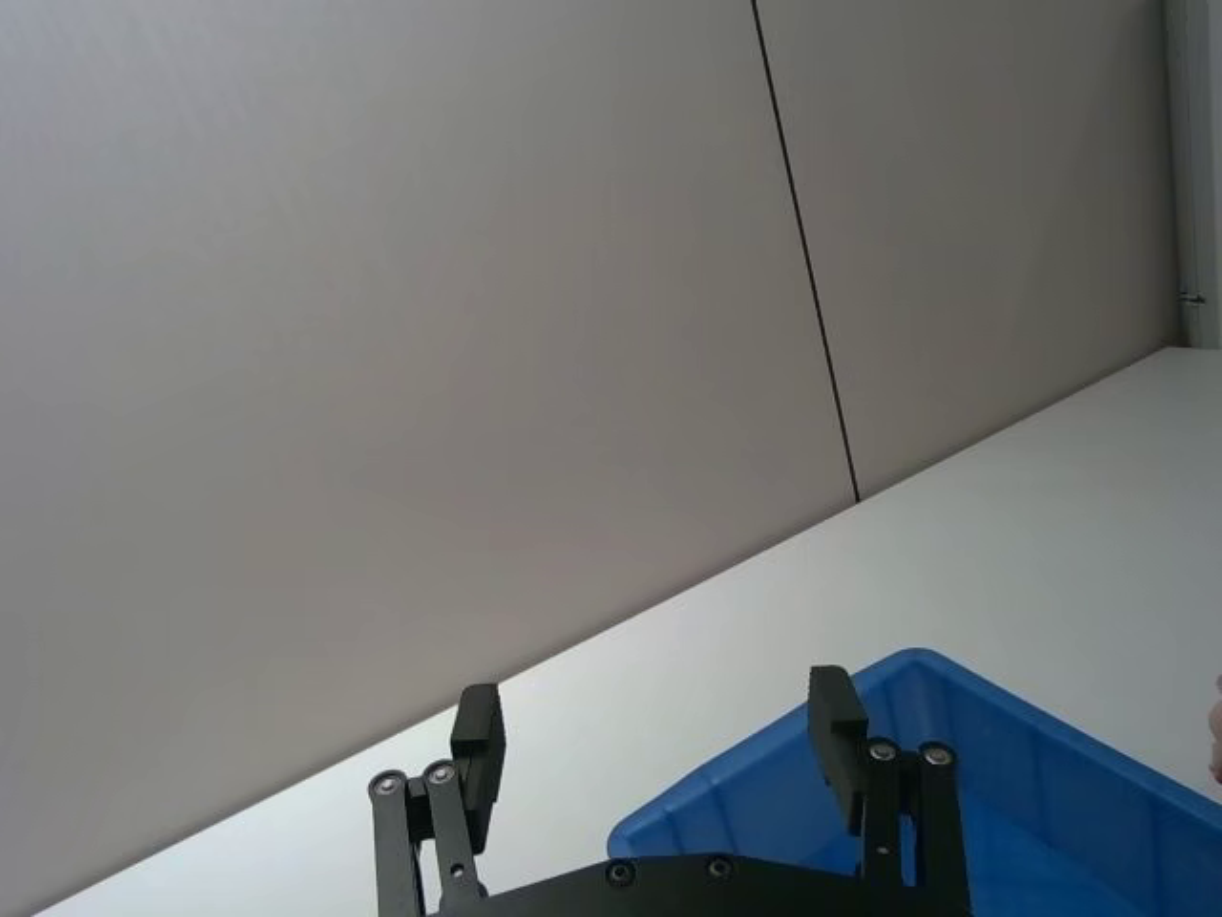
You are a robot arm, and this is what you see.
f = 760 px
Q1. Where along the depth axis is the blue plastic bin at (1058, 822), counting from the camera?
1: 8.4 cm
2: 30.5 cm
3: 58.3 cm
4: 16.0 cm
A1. 2

